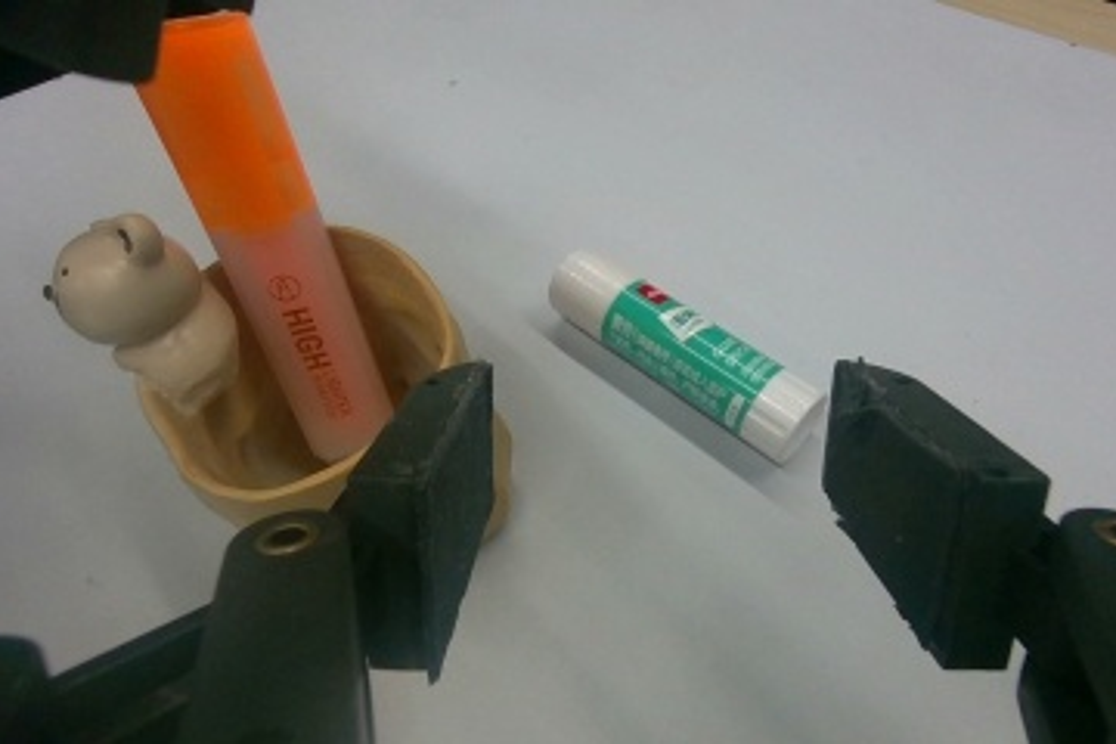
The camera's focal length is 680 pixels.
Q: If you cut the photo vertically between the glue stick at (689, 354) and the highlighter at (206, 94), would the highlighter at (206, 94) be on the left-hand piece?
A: Yes
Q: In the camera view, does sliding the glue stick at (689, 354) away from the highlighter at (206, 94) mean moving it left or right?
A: Right
